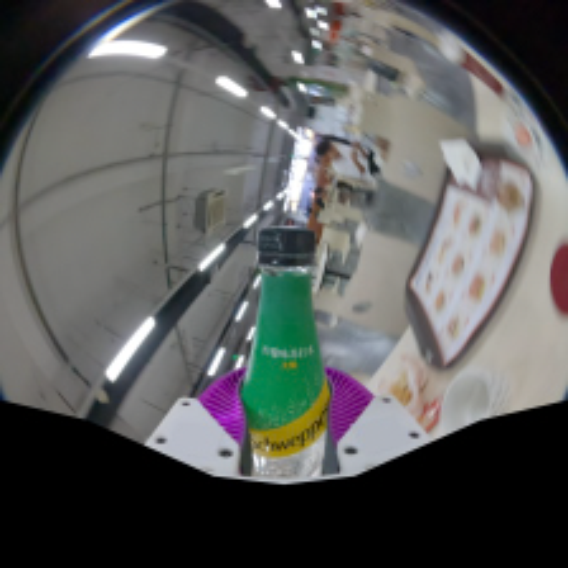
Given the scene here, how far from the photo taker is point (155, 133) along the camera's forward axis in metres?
2.357

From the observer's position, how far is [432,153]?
44.8 centimetres

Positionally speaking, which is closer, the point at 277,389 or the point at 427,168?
the point at 277,389

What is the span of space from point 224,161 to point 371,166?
3.847 m

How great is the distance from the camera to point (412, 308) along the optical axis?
465 mm

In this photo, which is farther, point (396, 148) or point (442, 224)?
point (396, 148)

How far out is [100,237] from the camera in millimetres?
2127

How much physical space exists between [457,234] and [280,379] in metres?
0.440

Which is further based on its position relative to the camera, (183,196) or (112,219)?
(183,196)

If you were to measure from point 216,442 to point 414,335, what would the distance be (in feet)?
1.538

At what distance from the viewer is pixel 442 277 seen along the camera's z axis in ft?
1.222

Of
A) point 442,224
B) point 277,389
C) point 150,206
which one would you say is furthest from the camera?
point 150,206

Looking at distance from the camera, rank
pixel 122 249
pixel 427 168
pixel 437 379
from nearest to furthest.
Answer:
pixel 437 379
pixel 427 168
pixel 122 249

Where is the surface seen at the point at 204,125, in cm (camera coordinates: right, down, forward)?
(-160.4, -310.3, 331.3)

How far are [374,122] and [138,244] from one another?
3.469 m

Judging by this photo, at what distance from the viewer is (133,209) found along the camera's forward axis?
8.510ft

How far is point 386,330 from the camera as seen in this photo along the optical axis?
2.458 feet

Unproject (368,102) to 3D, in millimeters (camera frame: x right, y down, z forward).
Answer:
(543, -1171, 984)

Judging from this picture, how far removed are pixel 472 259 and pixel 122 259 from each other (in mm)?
3667

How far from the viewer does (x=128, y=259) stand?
2769 mm

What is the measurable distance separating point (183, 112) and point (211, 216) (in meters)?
2.197

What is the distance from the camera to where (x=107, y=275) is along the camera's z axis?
7.920ft

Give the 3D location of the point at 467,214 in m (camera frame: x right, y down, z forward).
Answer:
(0.348, -0.131, 0.294)
